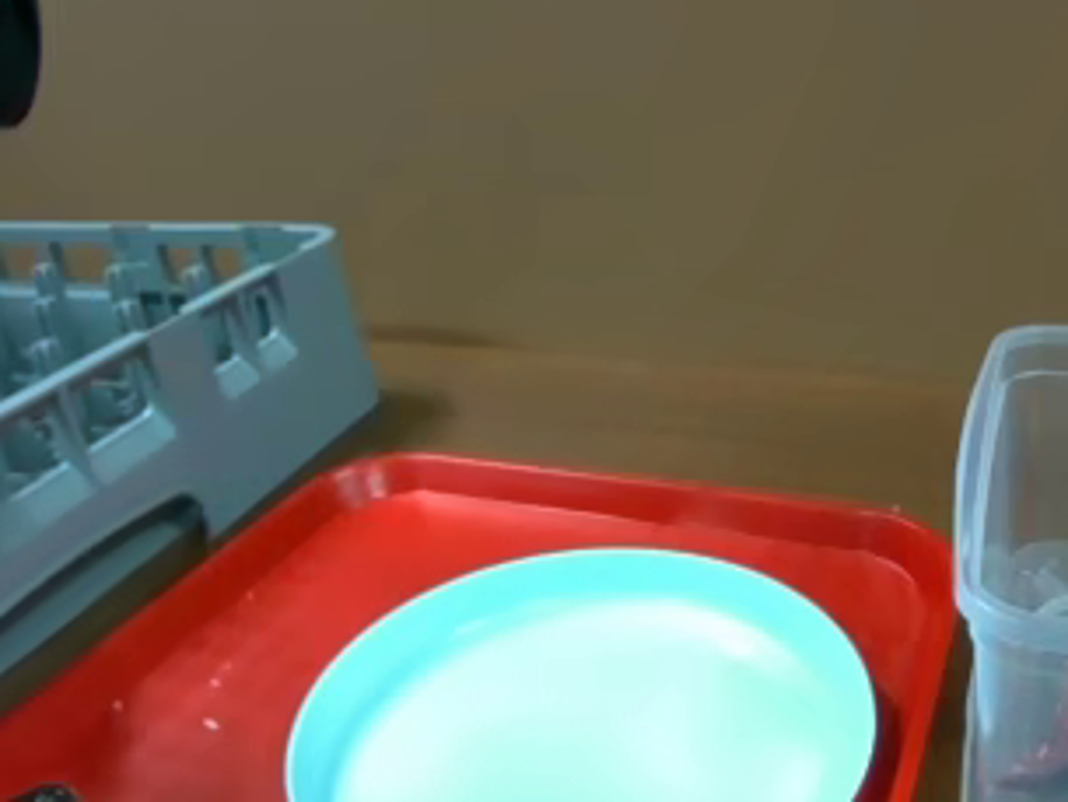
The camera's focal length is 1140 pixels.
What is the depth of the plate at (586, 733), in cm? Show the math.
Real size ≈ 18.0 cm
Opposite edges: (288, 758), (870, 758)
Size in the image = 870 − 288 = 582 px
Depth = focal length × real size / size in the image = 1140 × 18.0 / 582 = 35.3 cm
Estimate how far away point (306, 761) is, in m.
0.356
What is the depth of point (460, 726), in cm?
38.3
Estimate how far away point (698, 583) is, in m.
0.427
